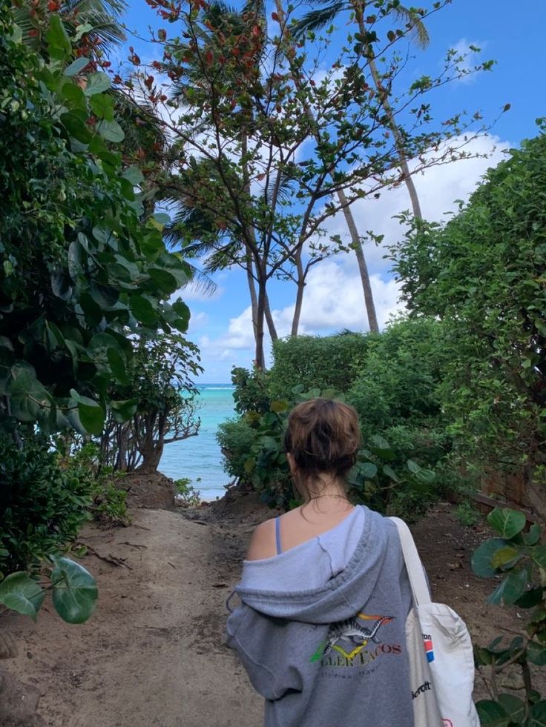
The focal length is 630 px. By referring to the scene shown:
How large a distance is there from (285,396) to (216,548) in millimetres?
2300

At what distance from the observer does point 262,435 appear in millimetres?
5332

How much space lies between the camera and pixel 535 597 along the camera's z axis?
2.10 m

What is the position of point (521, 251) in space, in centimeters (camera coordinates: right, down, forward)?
(130, -59, 329)

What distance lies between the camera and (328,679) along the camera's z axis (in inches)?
68.3

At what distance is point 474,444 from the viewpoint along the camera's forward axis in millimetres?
3756

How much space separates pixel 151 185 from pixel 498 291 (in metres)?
7.20

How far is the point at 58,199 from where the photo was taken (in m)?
1.84

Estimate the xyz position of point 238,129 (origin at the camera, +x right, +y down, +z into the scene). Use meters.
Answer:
(-0.52, -3.51, 9.43)

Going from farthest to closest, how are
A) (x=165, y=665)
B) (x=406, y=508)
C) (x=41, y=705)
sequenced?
(x=406, y=508) > (x=165, y=665) > (x=41, y=705)

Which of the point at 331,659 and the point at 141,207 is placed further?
the point at 141,207

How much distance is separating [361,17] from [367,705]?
28.2ft

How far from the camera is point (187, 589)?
528cm

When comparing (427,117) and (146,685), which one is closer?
(146,685)

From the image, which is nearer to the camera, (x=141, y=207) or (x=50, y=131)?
(x=50, y=131)

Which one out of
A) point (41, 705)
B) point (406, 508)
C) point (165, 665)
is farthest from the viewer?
point (406, 508)

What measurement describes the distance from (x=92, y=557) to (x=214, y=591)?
1094 mm

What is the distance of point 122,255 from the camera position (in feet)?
6.71

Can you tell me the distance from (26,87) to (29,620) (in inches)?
144

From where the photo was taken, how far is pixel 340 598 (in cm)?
171

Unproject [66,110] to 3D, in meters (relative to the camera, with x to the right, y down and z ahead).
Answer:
(-0.62, -0.77, 1.90)

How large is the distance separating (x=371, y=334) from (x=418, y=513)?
358cm

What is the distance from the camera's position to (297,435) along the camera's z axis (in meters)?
1.99
